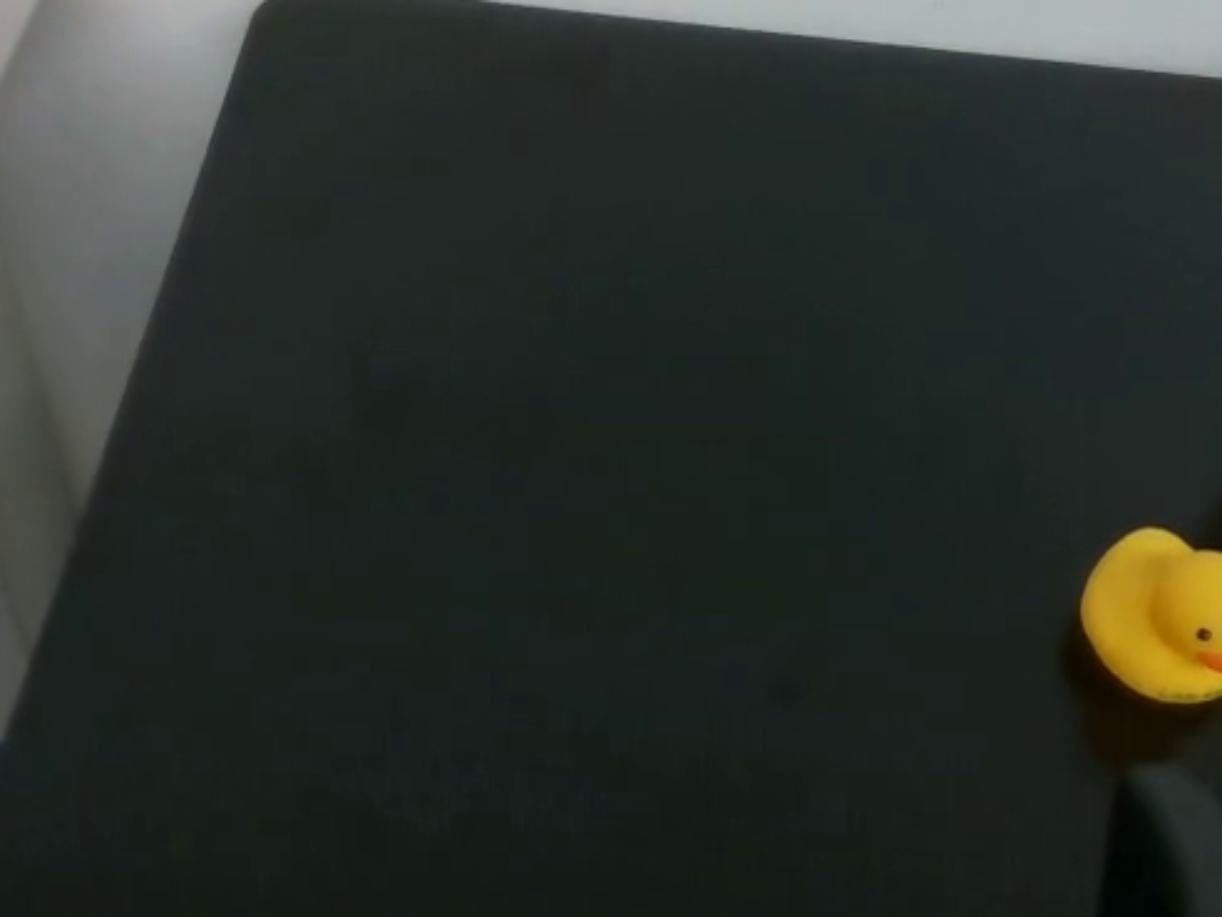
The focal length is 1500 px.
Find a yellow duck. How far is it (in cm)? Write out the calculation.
Position in the image: (1171, 612)
Endpoints: (1139, 691), (1195, 550)
Span in pixels = √((1195 - 1139)² + (691 - 550)²) = 152 px
True span ≈ 4.4 cm
Distance = focal length × true span / span in pixels = 1500 × 4.4 / 152 = 43.4 cm
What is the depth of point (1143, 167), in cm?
62.2
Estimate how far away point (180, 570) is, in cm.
43.3
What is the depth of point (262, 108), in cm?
57.4
